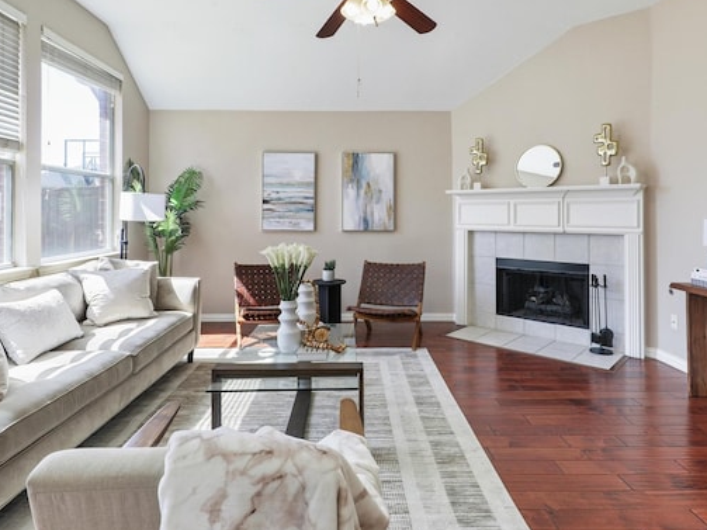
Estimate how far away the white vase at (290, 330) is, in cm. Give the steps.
Endpoints: (288, 300), (288, 354)
Real size ~ 33.6 cm
Size in the image = 354 - 300 = 54 px
Focal length ~ 470 px
Distance from the camera = focal length * real size / size in the image = 470 * 33.6 / 54 = 292.4 cm
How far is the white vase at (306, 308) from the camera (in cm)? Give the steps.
Endpoints: (305, 281), (307, 327)
Real size ~ 31.1 cm
Size in the image = sqrt((307 - 305)**2 + (327 - 281)**2) = 46 px
Distance from the camera = focal length * real size / size in the image = 470 * 31.1 / 46 = 317.8 cm
